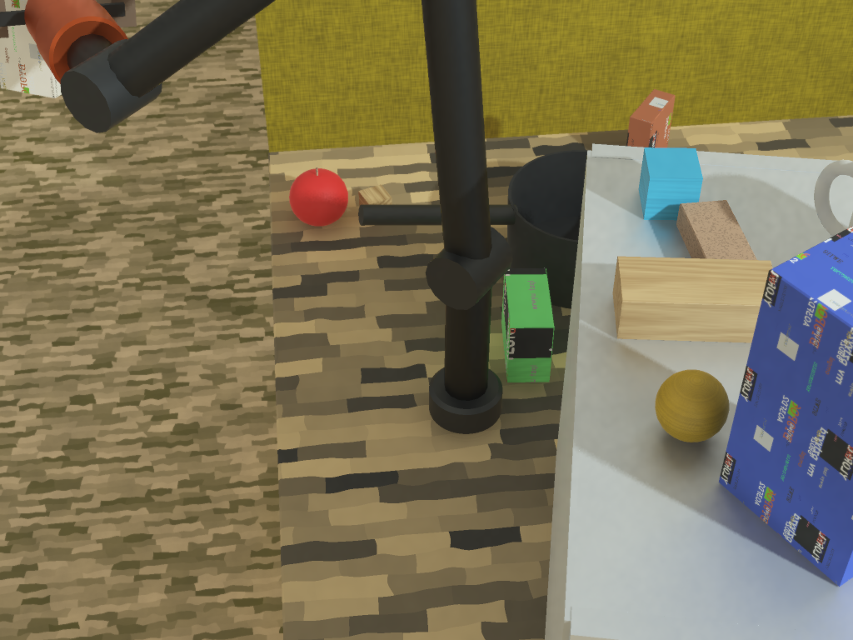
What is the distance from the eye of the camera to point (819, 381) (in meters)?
0.617

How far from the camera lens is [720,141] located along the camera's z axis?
5.277ft

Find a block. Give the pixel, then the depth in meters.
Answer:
(688, 298), 0.793 meters

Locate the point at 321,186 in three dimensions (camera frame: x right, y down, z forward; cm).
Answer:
(-12.1, -15.3, 143.5)

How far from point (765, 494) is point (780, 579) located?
4.6 cm

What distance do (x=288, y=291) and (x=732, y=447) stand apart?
772 mm

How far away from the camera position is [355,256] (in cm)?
143.6

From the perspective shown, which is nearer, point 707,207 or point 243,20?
point 707,207

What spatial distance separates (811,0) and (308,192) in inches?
34.96

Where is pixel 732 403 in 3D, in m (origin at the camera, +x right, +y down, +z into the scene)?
(0.188, 0.051, 0.769)

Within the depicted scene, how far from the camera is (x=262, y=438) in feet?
6.742

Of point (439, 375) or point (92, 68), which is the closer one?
point (92, 68)

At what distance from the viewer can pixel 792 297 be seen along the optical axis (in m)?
0.609

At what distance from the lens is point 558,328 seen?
4.411ft

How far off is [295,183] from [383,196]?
0.105 metres

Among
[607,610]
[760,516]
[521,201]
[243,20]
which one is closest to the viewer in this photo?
[607,610]

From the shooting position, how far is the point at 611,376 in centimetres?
78.7

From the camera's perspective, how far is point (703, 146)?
160.0 centimetres
